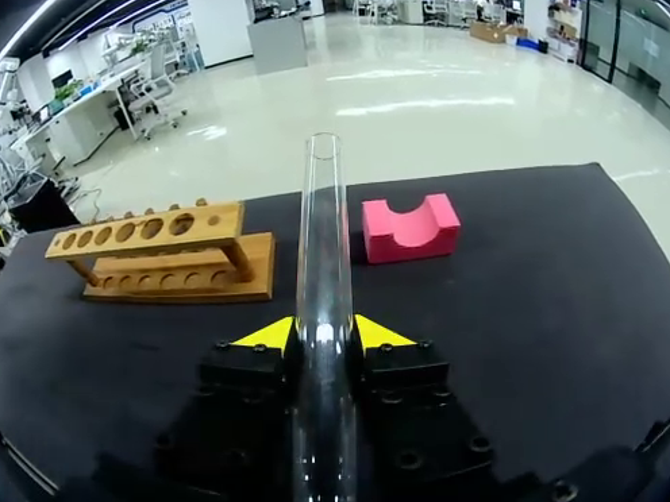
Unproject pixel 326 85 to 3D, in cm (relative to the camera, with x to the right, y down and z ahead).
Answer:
(-8.9, -168.2, 256.8)

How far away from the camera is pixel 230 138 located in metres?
2.070

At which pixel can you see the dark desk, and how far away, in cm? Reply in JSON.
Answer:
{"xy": [526, 293], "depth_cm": 21.3}

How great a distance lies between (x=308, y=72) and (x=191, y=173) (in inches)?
81.53

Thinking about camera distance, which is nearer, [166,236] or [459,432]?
[459,432]

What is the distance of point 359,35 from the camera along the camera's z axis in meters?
3.892

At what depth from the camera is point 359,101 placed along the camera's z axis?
2256 mm

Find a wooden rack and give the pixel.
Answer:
(162, 255)

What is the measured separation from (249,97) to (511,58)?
402.4 cm

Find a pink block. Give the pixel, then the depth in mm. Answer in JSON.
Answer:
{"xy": [411, 230], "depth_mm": 244}

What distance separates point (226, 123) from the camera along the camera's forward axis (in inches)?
89.43

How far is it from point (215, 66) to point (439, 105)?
3.984 meters

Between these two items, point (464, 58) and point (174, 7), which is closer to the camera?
point (464, 58)

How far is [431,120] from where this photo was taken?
1.975 metres

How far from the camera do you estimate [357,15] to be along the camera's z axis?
15.046 feet

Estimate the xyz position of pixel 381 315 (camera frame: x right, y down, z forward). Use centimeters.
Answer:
(3.7, 5.2, 22.2)

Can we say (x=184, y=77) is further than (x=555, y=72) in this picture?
Yes

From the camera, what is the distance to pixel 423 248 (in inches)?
9.49

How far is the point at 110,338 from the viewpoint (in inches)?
8.47

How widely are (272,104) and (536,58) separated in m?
4.717
